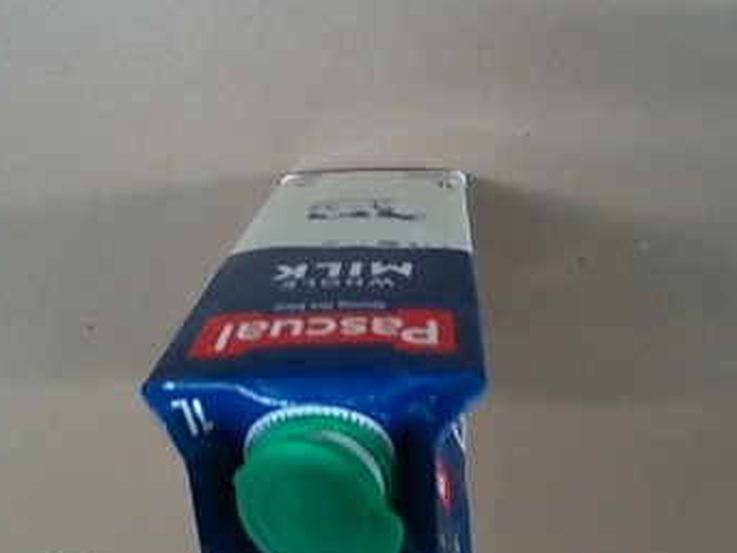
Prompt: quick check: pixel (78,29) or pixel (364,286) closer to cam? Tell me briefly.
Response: Pixel (364,286).

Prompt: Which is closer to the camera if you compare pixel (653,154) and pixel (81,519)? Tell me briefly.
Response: Pixel (653,154) is the nearer one.

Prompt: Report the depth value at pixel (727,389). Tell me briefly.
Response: The depth is 0.365 m.

